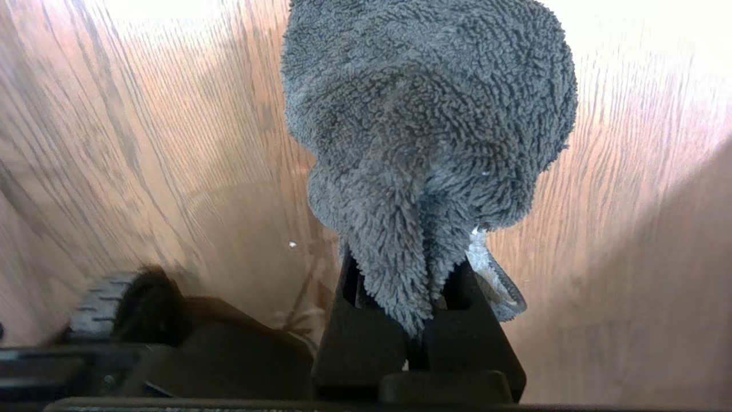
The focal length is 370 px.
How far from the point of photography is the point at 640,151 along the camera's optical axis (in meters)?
0.49

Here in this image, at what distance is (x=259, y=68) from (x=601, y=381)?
29.42 inches

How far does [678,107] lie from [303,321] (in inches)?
23.18

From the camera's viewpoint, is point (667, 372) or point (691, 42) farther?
point (667, 372)

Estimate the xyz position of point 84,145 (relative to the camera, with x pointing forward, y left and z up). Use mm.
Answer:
(461, 356, 79)

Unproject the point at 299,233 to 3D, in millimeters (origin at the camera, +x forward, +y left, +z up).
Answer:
(509, 95, -36)

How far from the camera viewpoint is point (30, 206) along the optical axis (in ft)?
1.63

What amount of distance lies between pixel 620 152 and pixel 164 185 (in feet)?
1.98

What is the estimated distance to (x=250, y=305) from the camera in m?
0.56

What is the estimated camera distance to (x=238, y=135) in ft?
1.49

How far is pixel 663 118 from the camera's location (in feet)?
1.55

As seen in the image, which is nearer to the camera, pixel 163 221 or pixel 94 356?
pixel 94 356

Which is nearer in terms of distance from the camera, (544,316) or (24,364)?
(24,364)

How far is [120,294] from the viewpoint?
0.44 m

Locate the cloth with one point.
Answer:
(429, 114)

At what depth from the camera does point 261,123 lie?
448 mm

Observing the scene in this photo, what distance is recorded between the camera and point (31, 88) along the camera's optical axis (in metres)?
0.43

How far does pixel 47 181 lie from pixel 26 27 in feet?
0.61
